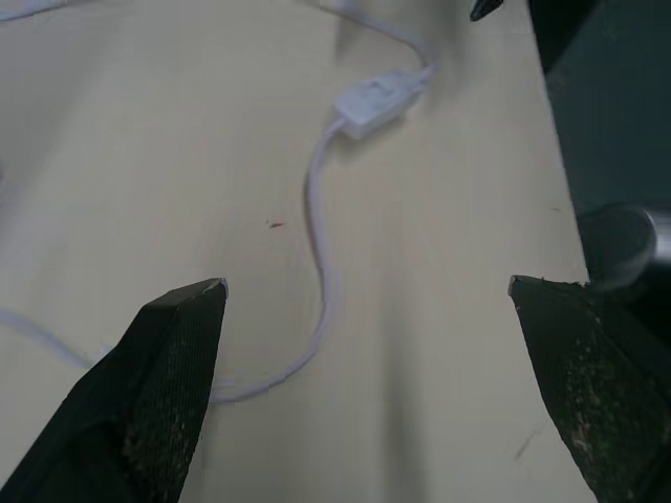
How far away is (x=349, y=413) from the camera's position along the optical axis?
6.88 inches

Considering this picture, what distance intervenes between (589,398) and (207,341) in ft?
0.243

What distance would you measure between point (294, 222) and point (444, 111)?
0.128m

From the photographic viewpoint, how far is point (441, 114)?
266 millimetres

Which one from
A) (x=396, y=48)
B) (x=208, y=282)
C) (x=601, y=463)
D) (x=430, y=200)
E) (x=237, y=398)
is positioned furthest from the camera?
(x=396, y=48)

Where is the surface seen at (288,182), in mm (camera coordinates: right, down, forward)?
(-27, -40, 236)

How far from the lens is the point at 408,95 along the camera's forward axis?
0.234 m

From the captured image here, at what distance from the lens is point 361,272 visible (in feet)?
0.686

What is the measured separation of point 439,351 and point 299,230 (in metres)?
0.094

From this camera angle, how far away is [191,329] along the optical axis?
7.9 cm

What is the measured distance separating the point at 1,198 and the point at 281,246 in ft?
0.514

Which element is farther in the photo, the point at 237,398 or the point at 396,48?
the point at 396,48

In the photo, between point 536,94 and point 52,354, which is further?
point 536,94

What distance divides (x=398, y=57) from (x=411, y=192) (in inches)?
4.66

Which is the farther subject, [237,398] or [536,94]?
[536,94]

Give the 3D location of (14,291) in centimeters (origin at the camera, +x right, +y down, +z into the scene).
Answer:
(-15.4, 1.9, 19.6)

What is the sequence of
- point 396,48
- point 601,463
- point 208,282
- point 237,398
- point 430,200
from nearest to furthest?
1. point 601,463
2. point 208,282
3. point 237,398
4. point 430,200
5. point 396,48

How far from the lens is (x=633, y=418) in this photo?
0.203 ft

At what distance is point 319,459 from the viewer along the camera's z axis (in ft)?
0.537

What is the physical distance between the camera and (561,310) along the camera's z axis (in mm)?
80

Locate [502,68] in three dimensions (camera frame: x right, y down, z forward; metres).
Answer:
(0.118, -0.131, 0.290)

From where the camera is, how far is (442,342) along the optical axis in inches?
7.58

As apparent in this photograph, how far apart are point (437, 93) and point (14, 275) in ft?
0.870
